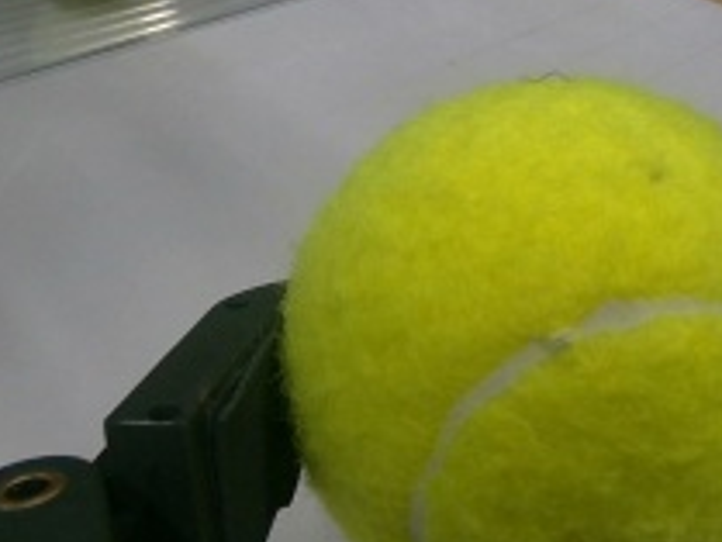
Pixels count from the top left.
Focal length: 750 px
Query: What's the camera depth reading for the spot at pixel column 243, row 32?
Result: Roughly 0.329 m.
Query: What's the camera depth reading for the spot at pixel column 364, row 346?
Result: Roughly 0.071 m.
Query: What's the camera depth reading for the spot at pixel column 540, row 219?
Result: Roughly 0.063 m.
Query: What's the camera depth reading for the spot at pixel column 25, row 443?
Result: Roughly 0.177 m.
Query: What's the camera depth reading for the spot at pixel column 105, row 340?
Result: Roughly 0.199 m.
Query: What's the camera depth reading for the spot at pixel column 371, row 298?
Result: Roughly 0.071 m.
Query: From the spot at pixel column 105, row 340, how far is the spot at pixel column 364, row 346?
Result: Roughly 0.143 m.
